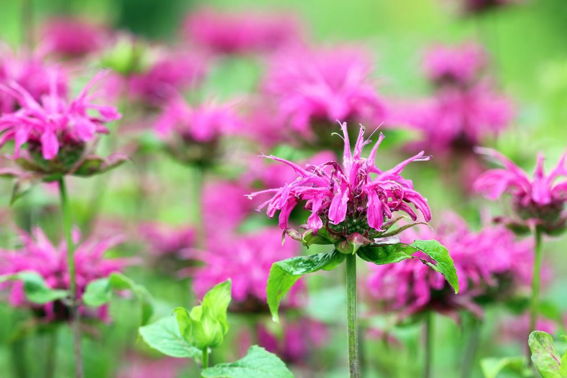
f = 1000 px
Question: Estimate the real-world distance between the leaf pair at (368,254) and the magenta bloom at (347,192).
Answer: 2cm

Question: How big is the leaf pair at (368,254) along its longest side?
Answer: 6cm

Question: Compute the real length of the magenta bloom at (347,192).
Answer: 6cm

